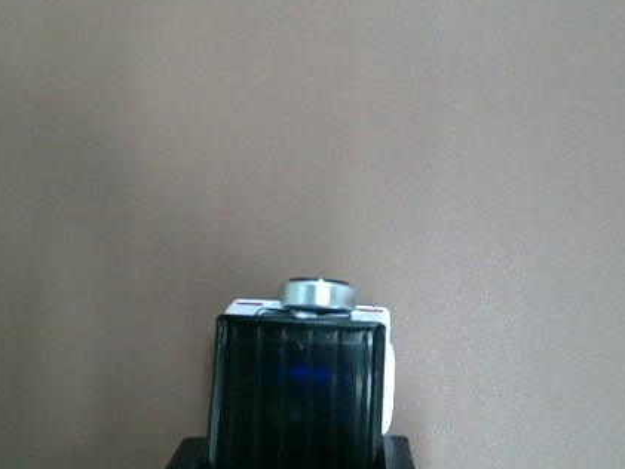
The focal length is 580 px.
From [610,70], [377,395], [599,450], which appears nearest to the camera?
[377,395]

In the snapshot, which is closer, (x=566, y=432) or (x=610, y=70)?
(x=566, y=432)

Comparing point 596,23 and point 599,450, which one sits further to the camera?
point 596,23

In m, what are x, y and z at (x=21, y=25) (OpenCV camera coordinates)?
(-0.106, -0.076, 0.214)

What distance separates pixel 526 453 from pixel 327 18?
0.542 feet

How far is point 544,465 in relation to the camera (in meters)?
0.181

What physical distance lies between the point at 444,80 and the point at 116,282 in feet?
0.441

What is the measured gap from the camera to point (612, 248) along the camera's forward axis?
0.193 metres

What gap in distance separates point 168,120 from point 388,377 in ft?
0.381

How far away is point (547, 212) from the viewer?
0.196 m

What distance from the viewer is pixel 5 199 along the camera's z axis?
0.662 ft

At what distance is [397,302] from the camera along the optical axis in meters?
0.192

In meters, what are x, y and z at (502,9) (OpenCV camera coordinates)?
(0.070, -0.083, 0.210)

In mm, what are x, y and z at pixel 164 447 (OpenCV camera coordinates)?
(-48, 69, 185)

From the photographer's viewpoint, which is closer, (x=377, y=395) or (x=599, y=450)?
(x=377, y=395)

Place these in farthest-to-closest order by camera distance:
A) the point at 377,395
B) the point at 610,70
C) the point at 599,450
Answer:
1. the point at 610,70
2. the point at 599,450
3. the point at 377,395

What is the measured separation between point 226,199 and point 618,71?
14.7 cm

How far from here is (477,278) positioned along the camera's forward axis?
0.631ft

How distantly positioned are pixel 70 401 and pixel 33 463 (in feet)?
0.074

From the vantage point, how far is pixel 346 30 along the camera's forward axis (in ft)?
0.690

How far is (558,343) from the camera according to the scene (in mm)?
188

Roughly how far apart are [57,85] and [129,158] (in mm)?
39

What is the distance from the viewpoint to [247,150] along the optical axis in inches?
7.99
